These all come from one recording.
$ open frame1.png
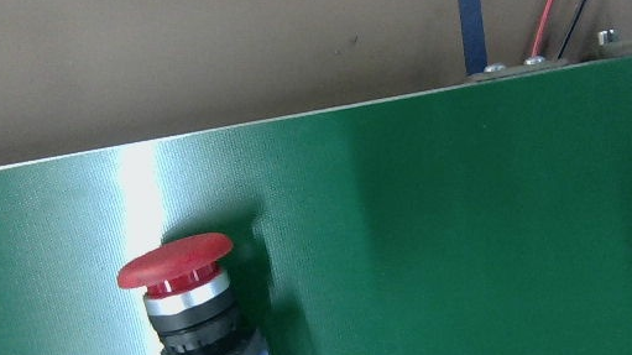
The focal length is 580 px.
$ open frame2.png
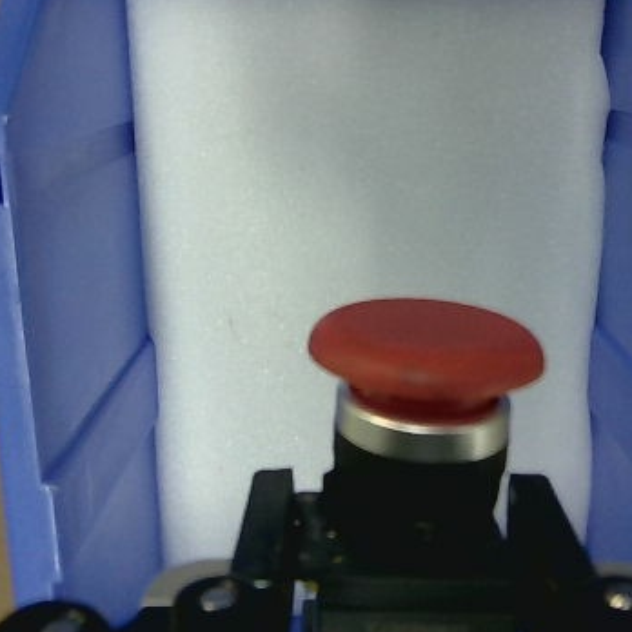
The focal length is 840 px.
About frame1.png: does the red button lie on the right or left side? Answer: left
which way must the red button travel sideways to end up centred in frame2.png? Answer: left
